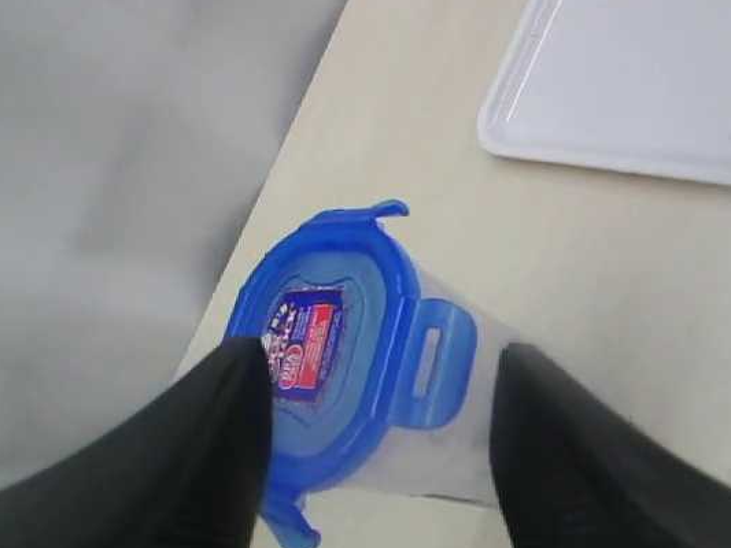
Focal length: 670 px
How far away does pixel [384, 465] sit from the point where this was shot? 19.6 centimeters
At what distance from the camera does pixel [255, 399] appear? 11.5 centimeters
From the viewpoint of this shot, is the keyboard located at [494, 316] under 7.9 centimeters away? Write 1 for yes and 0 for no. not found
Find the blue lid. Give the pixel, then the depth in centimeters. [327, 352], 19.8 centimeters
